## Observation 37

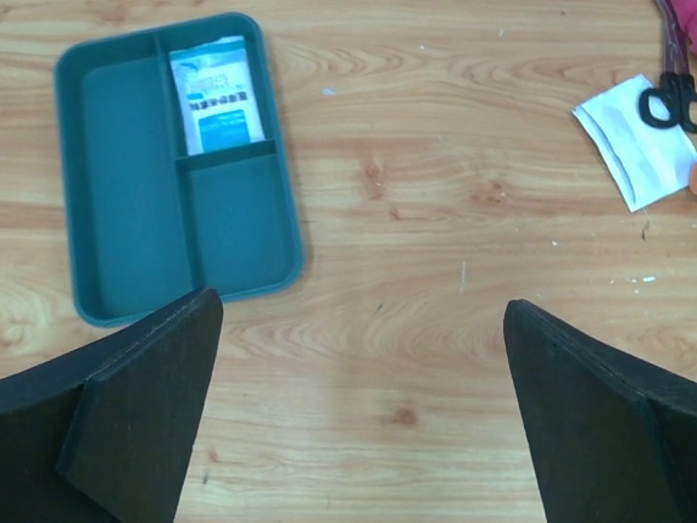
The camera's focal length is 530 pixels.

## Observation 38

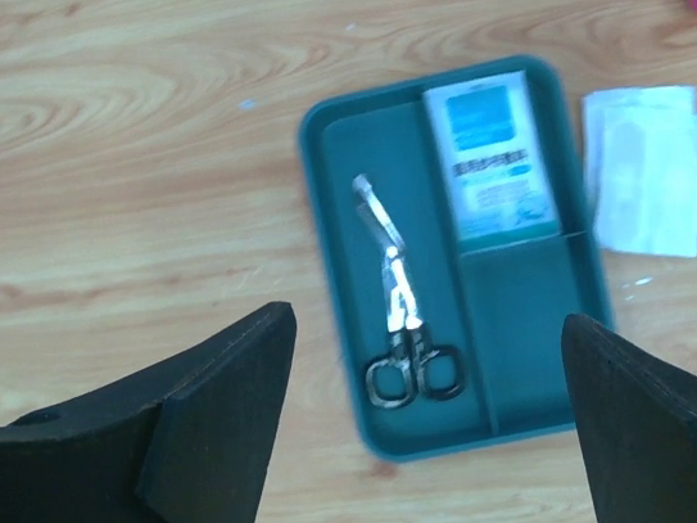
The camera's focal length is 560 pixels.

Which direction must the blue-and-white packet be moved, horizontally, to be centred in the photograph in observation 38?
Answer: left
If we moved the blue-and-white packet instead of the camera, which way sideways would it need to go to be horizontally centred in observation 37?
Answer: right
